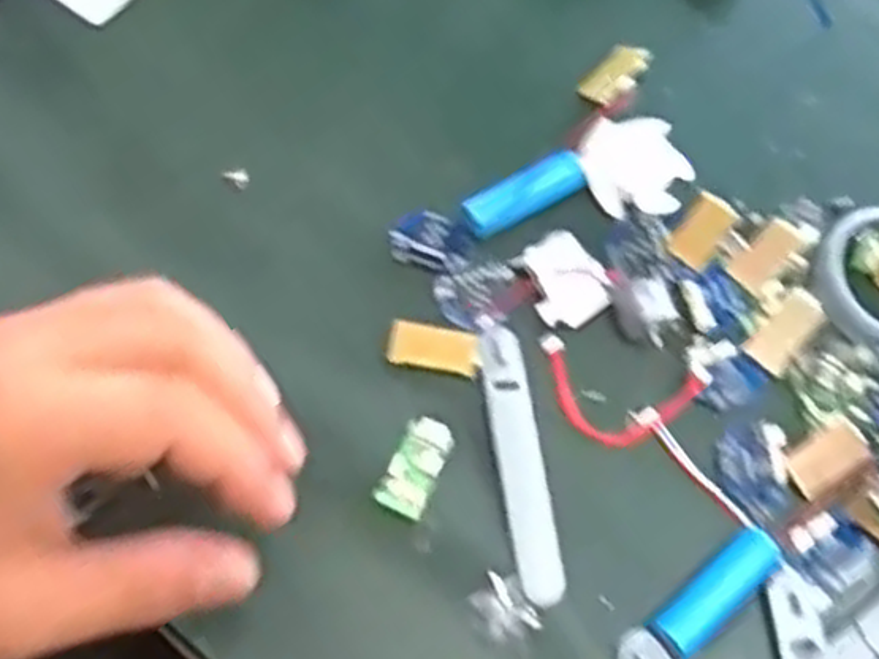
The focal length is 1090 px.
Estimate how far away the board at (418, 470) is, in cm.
36.9
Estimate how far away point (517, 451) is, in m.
0.37
